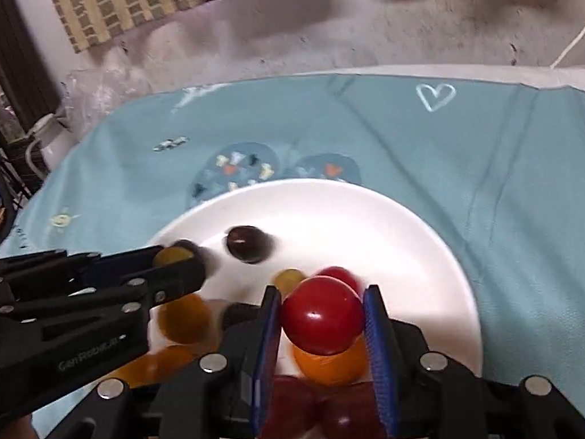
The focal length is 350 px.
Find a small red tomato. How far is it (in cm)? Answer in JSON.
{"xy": [321, 315], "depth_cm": 10.9}
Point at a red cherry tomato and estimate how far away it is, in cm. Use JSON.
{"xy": [292, 418], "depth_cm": 13.5}
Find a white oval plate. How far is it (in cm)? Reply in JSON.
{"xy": [321, 225], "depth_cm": 25.1}
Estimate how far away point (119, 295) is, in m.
0.116
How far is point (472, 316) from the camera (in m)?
0.161
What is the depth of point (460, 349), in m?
0.157
